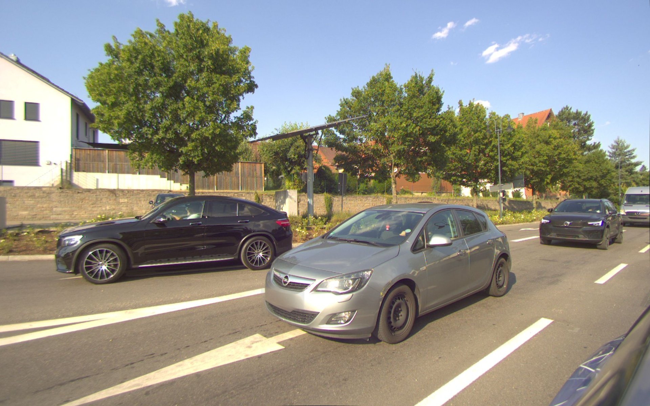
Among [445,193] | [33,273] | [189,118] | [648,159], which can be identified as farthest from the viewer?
[648,159]

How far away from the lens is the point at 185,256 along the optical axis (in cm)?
673

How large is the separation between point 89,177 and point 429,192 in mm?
33191

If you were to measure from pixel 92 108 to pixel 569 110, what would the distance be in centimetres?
6361

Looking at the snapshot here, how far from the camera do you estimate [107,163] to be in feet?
85.0

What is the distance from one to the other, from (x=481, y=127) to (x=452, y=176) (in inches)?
178

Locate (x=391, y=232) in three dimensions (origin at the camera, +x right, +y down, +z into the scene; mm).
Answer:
(1168, 526, 5518)

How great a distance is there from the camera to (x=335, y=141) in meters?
17.8

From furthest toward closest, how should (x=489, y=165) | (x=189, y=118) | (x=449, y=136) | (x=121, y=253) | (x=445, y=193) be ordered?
(x=445, y=193) > (x=489, y=165) > (x=449, y=136) > (x=189, y=118) > (x=121, y=253)

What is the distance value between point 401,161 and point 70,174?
23.7m

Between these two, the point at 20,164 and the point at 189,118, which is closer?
the point at 189,118

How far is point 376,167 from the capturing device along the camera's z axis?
18976 millimetres

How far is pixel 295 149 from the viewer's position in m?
28.8

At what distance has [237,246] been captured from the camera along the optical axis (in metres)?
7.21

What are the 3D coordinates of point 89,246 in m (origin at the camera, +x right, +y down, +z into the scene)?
(-4.06, 0.80, 5.91)

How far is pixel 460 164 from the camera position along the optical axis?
24558 mm

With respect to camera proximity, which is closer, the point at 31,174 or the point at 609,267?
the point at 609,267

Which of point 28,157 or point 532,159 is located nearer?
point 28,157

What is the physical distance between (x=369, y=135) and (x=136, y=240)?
13475mm

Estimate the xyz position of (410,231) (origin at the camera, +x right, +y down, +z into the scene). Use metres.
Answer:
(1.13, 0.39, 4.23)

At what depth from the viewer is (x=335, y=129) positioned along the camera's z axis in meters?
18.4

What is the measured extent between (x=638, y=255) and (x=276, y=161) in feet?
78.8

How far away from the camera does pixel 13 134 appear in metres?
25.1
